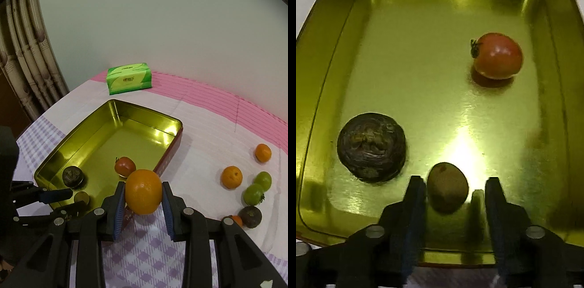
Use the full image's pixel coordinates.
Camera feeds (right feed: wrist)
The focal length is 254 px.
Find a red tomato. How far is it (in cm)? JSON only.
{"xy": [498, 55], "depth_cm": 15.4}
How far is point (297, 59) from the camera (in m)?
0.126
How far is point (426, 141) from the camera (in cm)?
15.6
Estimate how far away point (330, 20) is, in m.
0.158
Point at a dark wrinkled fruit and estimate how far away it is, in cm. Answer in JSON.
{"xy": [371, 147], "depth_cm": 12.8}
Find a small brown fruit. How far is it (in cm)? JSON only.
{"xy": [448, 187], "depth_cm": 12.4}
